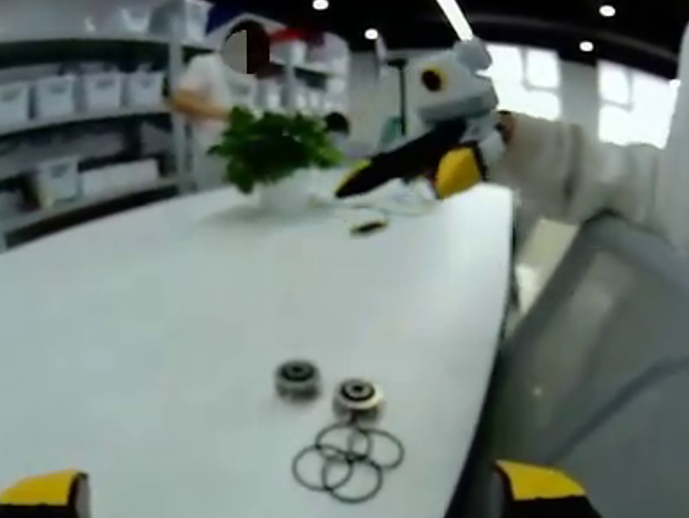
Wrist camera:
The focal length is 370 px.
depth of the potted plant at x=275, y=150
Give it in inches. Roughly is fine.
Approximately 36 inches.

The wheels at x=296, y=377: less than 10 inches from camera?
No.

In the actual world, the potted plant at x=275, y=150 is how far from the wheels at x=296, y=377 (inches)? Roughly is fine.
Approximately 28 inches.

